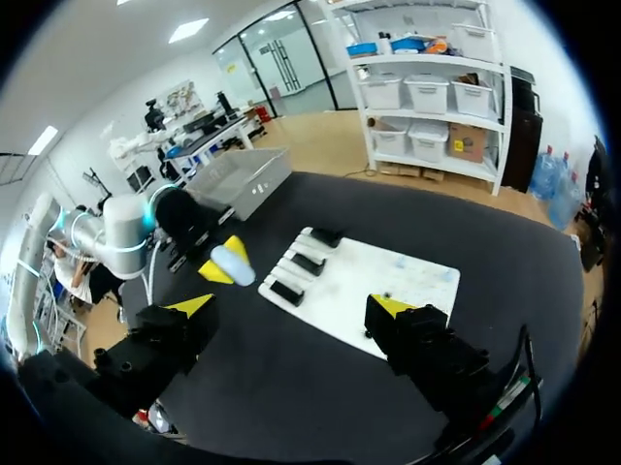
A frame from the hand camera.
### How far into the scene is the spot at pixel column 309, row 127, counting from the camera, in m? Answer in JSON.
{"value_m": 3.06}

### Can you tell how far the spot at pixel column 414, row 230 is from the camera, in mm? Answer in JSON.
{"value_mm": 322}

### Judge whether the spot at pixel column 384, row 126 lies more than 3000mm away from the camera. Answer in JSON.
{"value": false}

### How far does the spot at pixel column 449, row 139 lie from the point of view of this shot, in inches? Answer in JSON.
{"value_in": 46}

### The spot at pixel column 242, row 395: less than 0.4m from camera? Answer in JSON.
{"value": true}

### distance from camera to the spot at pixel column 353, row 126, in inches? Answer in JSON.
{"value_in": 102}

